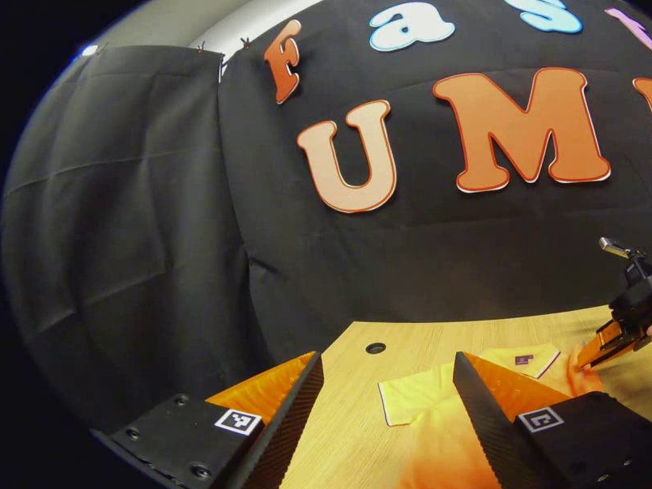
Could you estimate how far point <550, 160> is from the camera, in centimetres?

Around 37.8 cm.

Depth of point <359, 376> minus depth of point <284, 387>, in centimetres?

Around 44.7 cm.

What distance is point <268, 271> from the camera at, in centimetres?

Around 99.9 cm.

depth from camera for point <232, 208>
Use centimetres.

Around 99.2 cm.

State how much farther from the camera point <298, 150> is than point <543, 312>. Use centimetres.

Around 26.1 cm.

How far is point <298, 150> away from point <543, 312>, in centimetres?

Around 89.1 cm.

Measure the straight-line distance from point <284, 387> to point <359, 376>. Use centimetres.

Around 54.0 cm.

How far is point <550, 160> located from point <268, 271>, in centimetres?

Around 99.7 cm.

